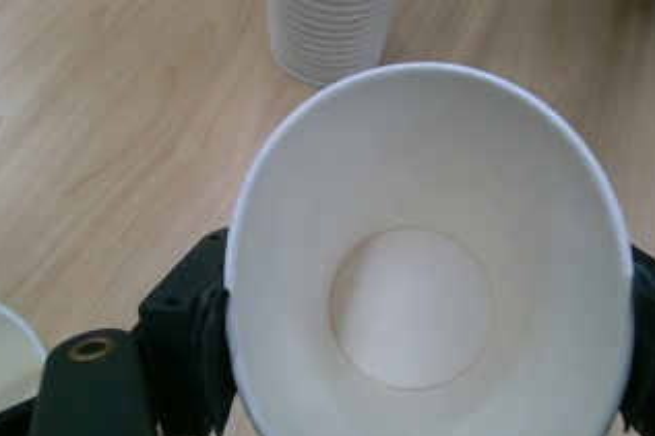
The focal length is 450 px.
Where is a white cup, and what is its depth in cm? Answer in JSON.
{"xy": [430, 263], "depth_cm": 13.9}
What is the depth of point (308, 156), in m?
0.091
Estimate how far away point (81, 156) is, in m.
0.237
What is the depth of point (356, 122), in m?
0.092
